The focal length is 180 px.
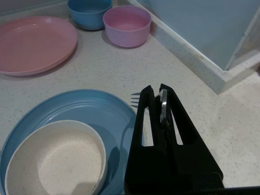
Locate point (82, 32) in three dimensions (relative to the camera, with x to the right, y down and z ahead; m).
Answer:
(-0.118, -0.164, 0.460)

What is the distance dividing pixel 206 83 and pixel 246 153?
13.9 cm

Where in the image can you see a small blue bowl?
(88,12)

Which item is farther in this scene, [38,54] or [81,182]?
[38,54]

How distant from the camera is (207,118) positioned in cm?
29.0

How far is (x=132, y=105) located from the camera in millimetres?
309

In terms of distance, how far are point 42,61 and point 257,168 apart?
44.7cm

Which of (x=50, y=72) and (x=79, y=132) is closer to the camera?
(x=79, y=132)

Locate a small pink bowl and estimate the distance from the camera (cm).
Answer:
(127, 25), 45.0 cm

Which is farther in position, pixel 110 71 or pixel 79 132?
pixel 110 71

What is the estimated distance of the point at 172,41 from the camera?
36.6cm

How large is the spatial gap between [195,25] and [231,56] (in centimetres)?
8.6

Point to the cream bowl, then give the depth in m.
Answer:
[57, 158], 0.267 m

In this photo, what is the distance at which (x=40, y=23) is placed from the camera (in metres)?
0.477

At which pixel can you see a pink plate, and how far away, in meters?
[27, 44], 0.451 meters

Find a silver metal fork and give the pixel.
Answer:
(164,109)

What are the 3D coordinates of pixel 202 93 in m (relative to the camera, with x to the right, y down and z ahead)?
(0.134, -0.007, 0.319)

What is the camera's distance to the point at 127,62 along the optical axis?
377 mm

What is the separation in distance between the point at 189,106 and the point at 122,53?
7.54 inches

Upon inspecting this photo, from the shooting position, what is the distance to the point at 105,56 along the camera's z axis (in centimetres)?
39.8

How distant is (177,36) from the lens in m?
0.360

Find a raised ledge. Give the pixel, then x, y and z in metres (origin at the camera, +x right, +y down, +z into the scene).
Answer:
(202, 64), at (0.134, -0.060, 0.317)

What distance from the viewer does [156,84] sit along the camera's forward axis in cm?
33.6
